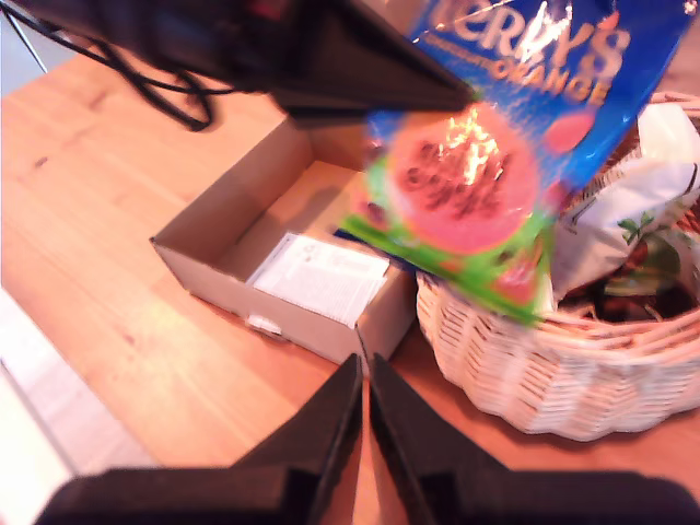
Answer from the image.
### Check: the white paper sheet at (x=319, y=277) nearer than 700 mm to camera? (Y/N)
Y

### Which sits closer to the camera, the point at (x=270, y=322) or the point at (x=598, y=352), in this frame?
the point at (x=598, y=352)

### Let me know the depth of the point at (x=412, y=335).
about 369 mm

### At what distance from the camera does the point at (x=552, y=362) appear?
about 241 mm

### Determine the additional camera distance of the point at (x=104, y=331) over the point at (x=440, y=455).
about 344 mm

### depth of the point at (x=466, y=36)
about 208 mm

